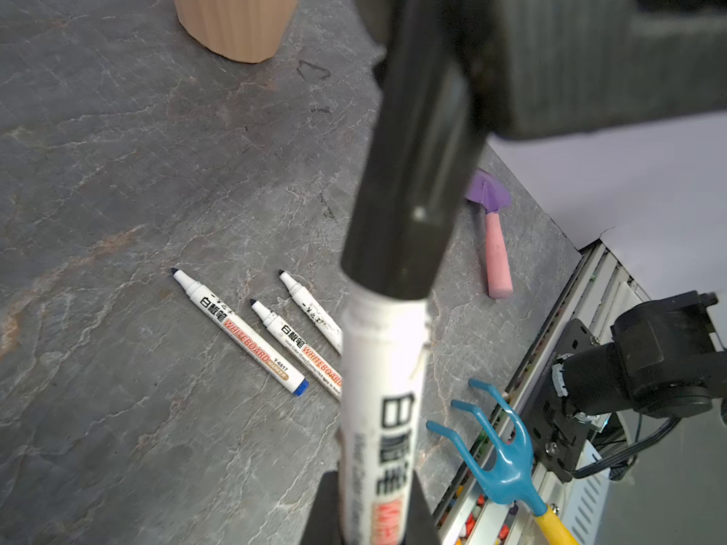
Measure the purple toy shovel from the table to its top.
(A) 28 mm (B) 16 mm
(A) 28 mm
